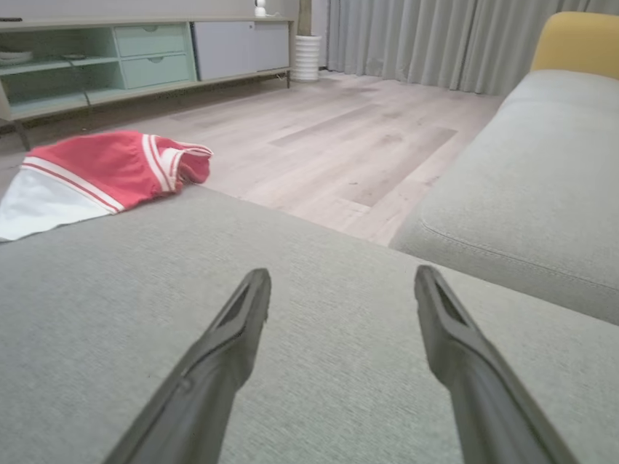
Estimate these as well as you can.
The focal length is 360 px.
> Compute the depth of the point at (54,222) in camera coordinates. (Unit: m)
around 0.41 meters
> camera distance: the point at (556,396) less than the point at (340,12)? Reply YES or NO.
YES
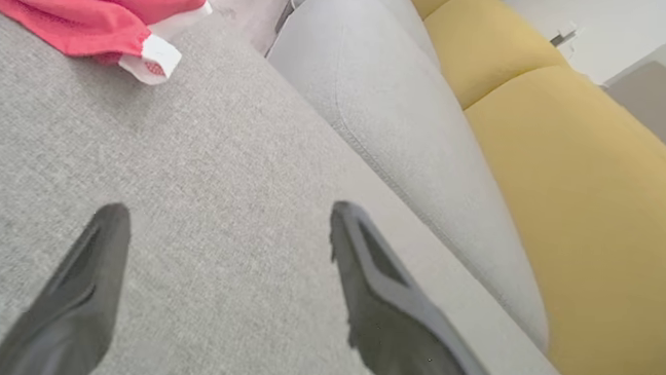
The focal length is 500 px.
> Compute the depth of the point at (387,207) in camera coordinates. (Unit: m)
around 0.46 meters
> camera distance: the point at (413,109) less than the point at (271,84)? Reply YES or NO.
NO
